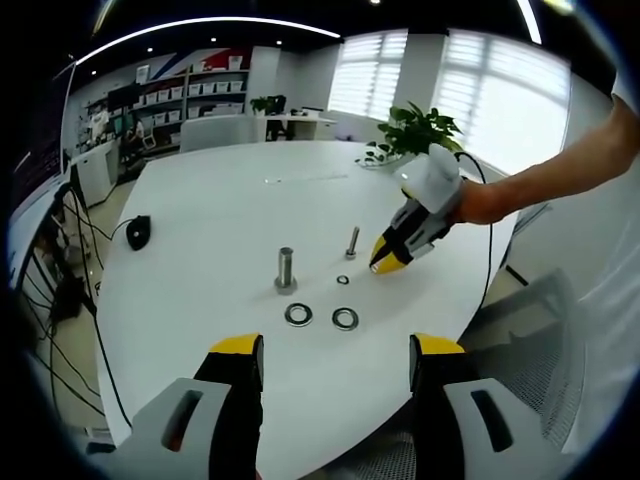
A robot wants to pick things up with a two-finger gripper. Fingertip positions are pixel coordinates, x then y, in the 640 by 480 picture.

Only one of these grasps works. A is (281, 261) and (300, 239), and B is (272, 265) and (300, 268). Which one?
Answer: B

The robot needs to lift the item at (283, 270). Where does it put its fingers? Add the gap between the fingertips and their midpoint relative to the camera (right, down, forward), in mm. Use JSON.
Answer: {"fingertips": [[275, 265], [295, 273]], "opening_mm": 30, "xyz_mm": [-59, 33, 274]}

